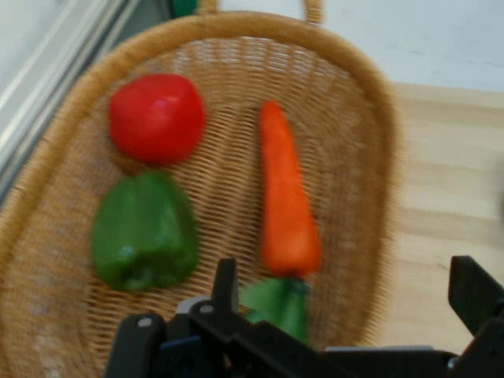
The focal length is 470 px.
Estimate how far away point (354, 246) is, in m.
0.338
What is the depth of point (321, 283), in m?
0.347
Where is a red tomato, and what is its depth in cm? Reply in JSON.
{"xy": [156, 113], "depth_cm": 36.3}
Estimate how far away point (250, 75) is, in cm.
44.4
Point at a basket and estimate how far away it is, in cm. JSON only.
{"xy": [244, 58], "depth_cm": 43.8}
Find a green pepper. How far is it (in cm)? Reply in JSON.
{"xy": [144, 236], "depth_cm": 31.4}
